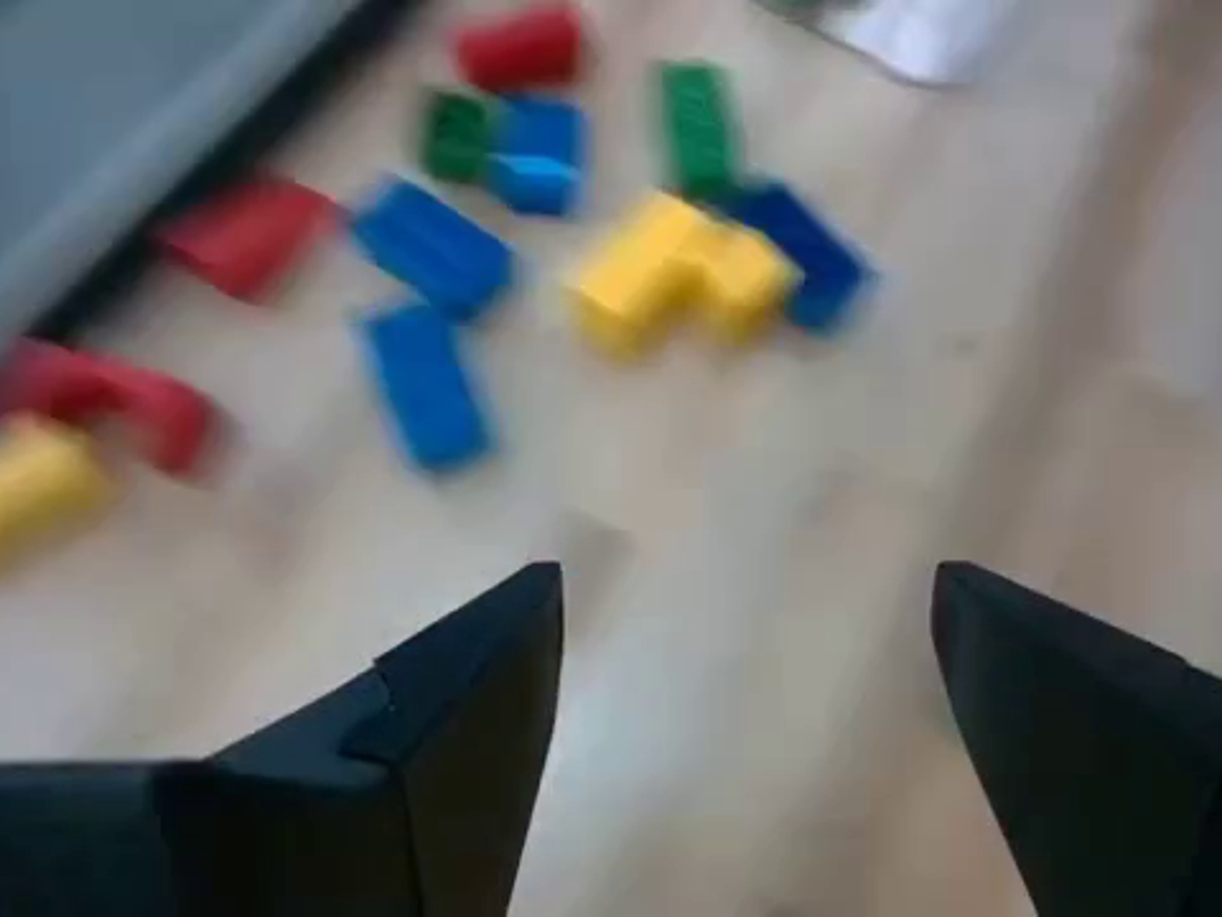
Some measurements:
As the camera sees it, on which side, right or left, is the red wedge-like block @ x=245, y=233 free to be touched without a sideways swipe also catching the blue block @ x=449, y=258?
left
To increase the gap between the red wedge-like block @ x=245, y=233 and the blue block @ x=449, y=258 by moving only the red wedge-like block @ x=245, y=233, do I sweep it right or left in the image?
left
